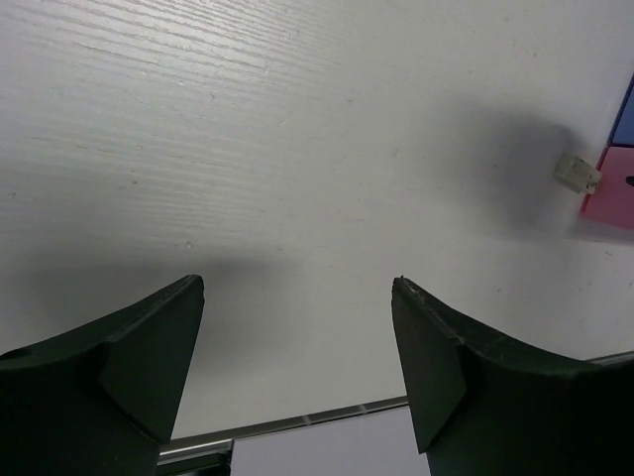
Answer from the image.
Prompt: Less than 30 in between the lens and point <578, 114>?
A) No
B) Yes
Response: B)

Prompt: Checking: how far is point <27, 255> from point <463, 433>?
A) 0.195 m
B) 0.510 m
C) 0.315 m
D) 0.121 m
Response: A)

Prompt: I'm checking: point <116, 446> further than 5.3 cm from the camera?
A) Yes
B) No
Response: A)

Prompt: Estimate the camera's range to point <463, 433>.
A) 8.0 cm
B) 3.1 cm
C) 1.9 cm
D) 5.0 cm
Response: A)

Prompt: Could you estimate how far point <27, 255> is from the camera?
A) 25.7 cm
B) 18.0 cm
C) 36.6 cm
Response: B)

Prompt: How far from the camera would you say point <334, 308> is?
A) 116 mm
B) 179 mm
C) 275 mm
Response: C)

